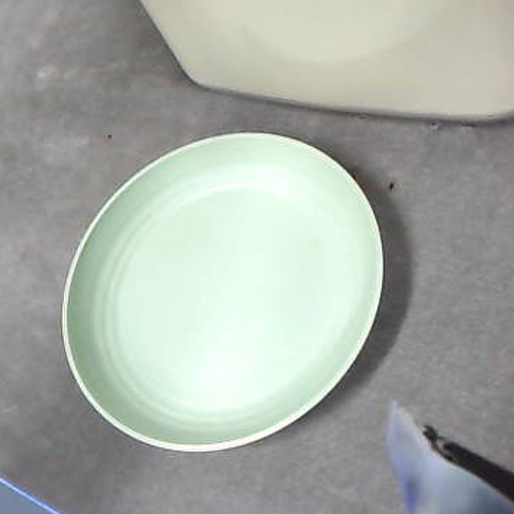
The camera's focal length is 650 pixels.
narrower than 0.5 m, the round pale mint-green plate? Yes
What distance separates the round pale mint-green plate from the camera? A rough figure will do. About 0.43 m
